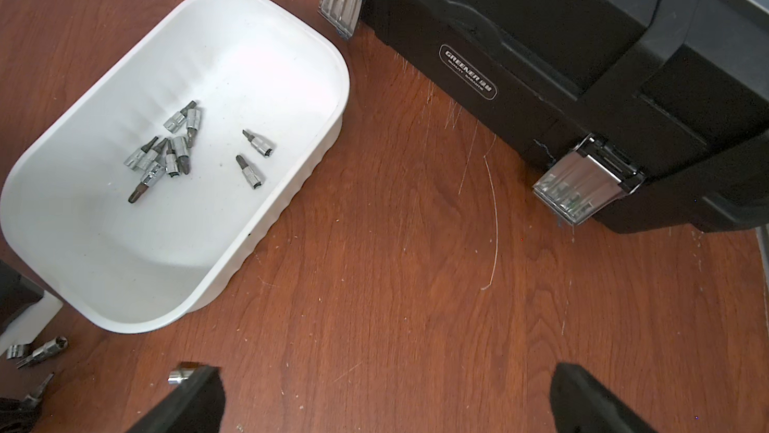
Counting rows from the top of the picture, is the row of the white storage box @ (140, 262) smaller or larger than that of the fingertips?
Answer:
smaller
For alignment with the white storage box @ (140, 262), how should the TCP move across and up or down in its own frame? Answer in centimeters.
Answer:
21 centimeters to the left, 9 centimeters down
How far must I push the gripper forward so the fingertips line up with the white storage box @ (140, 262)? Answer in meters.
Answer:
0.17 meters
